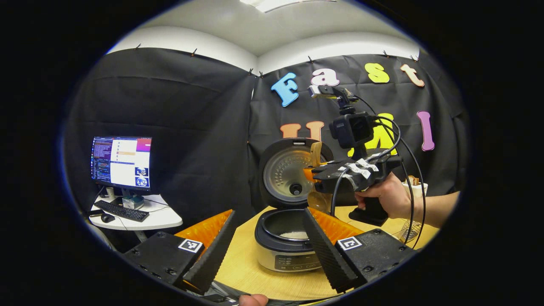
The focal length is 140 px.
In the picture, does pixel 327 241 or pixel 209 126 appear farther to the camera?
pixel 209 126

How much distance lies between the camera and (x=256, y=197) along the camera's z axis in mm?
940

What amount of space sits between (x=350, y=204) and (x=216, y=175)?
0.899 meters

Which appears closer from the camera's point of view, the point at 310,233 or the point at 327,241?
the point at 327,241

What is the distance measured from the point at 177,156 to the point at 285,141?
0.737 m

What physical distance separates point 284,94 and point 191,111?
712 mm

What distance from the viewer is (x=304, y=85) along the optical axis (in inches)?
34.84

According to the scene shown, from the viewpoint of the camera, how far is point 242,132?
3.354 feet

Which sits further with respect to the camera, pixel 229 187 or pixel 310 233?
pixel 229 187

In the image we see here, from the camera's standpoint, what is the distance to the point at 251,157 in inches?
39.46

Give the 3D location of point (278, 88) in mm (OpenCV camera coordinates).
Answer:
(62, -630, 1017)

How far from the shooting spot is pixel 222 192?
864mm

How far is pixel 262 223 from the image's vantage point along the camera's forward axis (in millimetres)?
276

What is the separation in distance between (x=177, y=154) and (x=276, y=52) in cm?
199.6

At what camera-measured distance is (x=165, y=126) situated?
0.619m

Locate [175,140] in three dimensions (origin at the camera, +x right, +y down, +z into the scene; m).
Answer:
(-0.597, -0.098, 0.687)

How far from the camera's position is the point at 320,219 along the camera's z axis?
0.115 meters

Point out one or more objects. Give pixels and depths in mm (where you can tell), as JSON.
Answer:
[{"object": "open cooker", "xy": [289, 244], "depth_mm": 191}, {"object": "table", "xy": [246, 263]}, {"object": "lid", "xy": [293, 171], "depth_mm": 372}]
